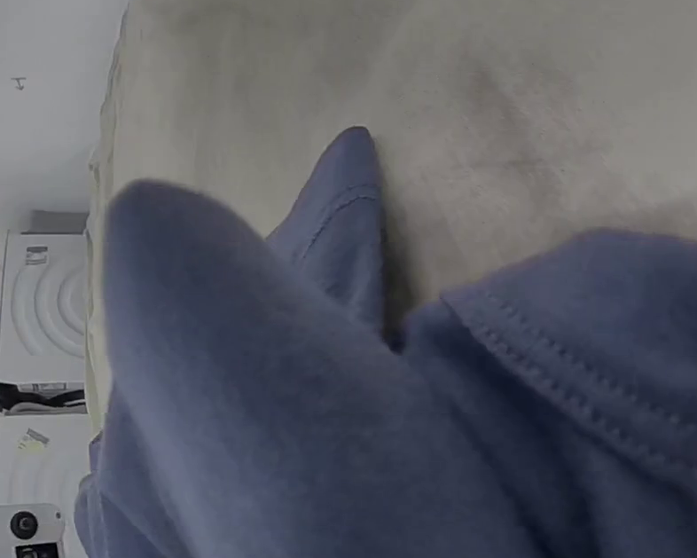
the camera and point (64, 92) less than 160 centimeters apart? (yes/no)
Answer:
yes
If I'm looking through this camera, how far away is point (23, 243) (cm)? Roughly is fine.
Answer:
about 152 centimeters
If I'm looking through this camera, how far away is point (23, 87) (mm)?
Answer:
about 1146 millimeters
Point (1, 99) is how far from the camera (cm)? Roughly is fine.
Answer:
about 115 centimeters
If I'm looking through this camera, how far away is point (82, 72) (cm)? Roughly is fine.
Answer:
about 118 centimeters
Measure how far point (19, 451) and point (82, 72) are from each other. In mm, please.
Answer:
about 1116 millimeters
